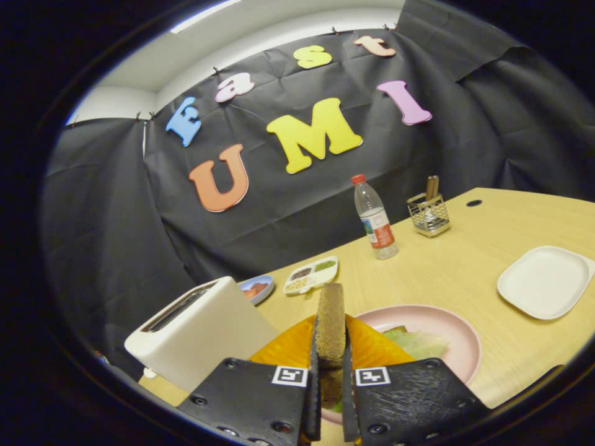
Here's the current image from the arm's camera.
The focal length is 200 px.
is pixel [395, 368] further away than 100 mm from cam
no
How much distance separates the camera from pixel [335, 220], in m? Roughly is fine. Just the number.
0.83
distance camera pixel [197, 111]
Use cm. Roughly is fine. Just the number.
87
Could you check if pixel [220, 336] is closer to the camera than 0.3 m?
yes
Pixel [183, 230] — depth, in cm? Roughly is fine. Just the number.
90
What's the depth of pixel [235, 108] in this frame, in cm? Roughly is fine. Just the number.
84
